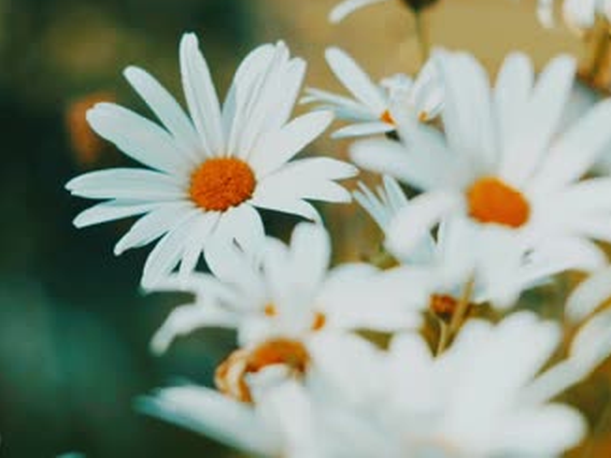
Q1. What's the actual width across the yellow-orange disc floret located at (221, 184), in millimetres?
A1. 12 millimetres

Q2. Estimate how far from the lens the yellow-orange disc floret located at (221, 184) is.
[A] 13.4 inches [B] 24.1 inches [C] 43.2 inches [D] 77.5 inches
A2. A

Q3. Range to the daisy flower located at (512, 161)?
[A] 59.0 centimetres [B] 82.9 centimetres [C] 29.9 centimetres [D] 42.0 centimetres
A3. C

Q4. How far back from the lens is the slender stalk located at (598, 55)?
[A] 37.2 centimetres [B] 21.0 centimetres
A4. A

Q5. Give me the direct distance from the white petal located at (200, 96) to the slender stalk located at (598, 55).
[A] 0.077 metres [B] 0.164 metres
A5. A

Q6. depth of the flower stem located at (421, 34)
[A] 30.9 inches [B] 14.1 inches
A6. B

